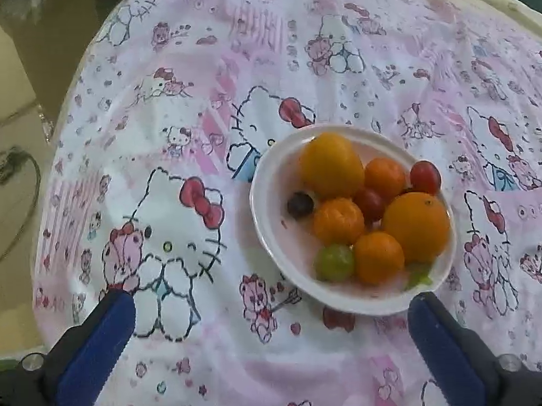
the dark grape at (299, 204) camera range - 28.1 cm
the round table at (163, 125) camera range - 28.8 cm
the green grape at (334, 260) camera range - 24.3 cm
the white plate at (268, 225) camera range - 25.9 cm
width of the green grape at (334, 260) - 3.2 cm
